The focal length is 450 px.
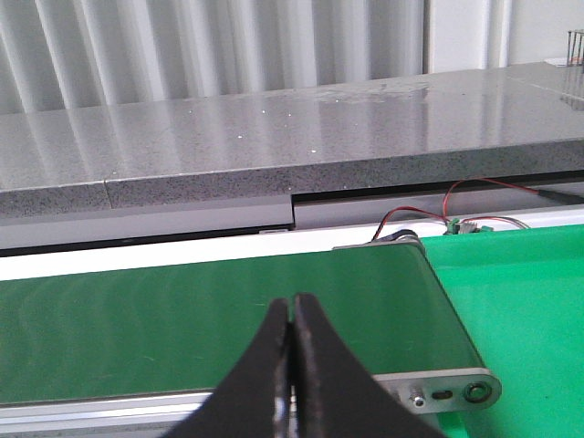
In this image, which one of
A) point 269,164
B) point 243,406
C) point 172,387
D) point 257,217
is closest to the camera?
point 243,406

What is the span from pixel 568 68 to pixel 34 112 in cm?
119.0

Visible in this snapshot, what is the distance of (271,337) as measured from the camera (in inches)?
3.54

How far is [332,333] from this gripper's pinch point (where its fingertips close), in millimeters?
26

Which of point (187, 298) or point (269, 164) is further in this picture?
point (269, 164)

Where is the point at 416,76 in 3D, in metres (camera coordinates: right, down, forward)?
(0.294, -0.305, 1.042)

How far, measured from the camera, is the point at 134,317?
13.26 inches

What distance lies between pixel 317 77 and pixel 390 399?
0.987 m

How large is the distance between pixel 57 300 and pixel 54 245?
276 mm

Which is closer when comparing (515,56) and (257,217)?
(257,217)

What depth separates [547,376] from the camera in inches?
12.96

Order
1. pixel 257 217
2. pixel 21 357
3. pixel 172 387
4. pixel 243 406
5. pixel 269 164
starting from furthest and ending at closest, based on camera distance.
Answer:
pixel 257 217, pixel 269 164, pixel 21 357, pixel 172 387, pixel 243 406

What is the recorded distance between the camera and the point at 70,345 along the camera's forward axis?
0.314 m

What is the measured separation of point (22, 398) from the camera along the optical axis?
0.898ft

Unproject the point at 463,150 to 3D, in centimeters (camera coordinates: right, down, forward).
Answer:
(20.5, -6.9, 53.2)

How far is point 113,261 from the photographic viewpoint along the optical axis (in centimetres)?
56.3

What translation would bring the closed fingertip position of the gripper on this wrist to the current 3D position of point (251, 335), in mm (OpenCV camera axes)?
(-28, 54, 188)

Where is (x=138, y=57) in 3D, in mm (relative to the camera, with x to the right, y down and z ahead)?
(-331, -333, 995)

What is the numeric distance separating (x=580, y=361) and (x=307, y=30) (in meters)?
0.815

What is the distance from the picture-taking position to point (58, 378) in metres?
0.286

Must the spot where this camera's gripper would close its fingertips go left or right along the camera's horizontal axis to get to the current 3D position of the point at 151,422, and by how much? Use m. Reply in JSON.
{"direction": "left", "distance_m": 0.084}

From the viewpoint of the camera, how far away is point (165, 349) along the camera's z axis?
0.300 meters

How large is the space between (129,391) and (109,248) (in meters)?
0.359

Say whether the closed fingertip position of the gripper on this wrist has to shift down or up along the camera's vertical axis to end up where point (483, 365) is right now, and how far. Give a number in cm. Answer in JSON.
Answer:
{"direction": "down", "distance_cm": 5.8}

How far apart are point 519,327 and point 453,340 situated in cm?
13.8

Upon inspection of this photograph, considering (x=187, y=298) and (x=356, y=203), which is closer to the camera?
(x=187, y=298)

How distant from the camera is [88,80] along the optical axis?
1043 millimetres
